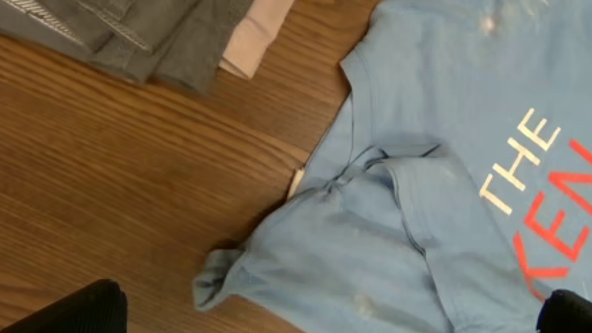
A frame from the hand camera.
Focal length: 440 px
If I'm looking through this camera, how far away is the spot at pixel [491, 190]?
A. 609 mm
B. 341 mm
B

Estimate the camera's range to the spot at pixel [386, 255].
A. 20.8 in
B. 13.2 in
B

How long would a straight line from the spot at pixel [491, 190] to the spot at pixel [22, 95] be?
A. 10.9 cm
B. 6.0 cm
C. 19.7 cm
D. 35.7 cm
D

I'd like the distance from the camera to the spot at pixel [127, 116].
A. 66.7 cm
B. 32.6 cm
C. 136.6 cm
B

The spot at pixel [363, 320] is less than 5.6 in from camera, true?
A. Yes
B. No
B

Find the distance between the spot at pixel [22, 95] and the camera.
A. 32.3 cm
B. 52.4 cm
A

